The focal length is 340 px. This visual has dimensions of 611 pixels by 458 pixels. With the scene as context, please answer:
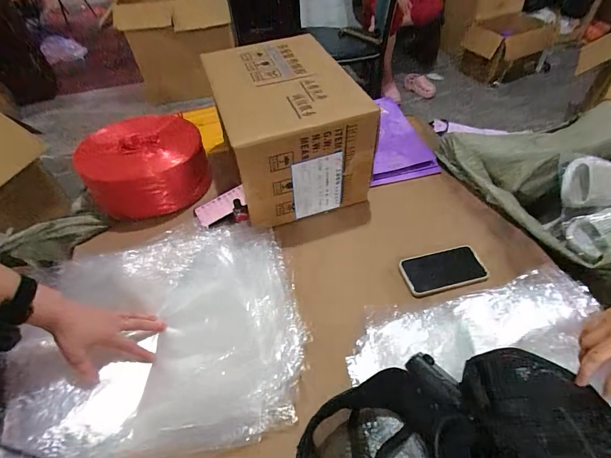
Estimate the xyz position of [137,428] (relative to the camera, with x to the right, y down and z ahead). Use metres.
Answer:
(-0.251, 0.298, 0.506)

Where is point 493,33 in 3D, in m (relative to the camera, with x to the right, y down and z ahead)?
(1.167, -1.216, 2.107)

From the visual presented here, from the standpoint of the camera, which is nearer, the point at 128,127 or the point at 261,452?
the point at 261,452

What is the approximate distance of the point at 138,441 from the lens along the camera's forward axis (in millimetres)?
497

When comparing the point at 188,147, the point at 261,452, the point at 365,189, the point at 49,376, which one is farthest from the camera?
the point at 188,147

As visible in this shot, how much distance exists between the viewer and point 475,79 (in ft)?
7.658

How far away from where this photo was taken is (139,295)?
643 millimetres

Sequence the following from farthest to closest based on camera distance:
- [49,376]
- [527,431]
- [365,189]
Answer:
[365,189]
[49,376]
[527,431]

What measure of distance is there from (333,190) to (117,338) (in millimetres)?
494

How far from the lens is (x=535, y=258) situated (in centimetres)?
70.3

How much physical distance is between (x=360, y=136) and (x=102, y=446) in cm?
64.9

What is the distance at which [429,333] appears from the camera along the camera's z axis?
587mm

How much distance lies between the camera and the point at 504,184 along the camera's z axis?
84.6 cm

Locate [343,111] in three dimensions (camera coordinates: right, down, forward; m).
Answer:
(0.078, -0.243, 0.702)

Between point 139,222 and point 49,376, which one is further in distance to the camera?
point 139,222

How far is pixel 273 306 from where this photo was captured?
0.602m

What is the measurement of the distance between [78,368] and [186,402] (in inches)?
6.90

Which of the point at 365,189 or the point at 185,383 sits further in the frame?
the point at 365,189

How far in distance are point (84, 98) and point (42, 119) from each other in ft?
1.181

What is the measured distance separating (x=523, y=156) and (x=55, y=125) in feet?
8.072

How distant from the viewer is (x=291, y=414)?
1.699 ft

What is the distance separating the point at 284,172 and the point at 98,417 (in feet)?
1.641

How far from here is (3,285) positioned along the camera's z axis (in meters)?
0.448
